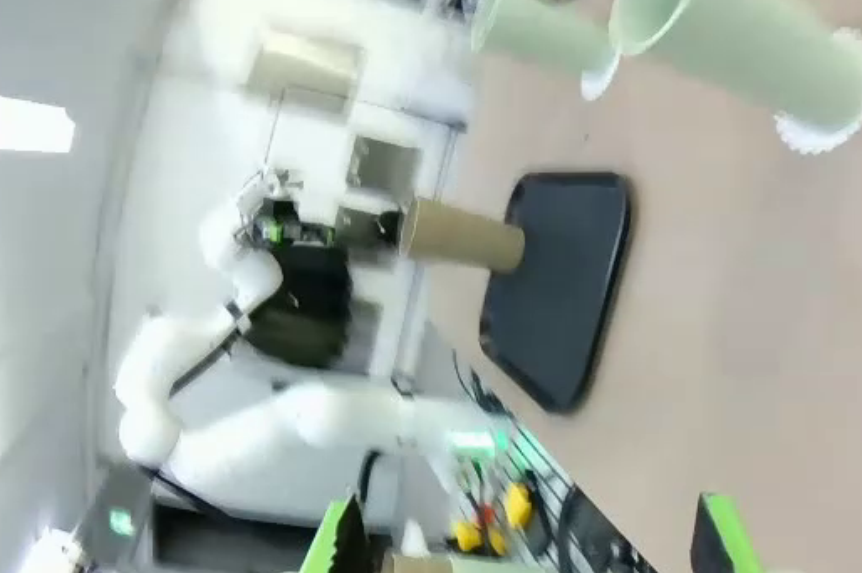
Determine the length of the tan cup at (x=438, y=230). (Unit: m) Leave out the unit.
0.170
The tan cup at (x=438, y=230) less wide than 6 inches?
yep
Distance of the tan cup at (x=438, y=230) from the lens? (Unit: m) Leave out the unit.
0.761
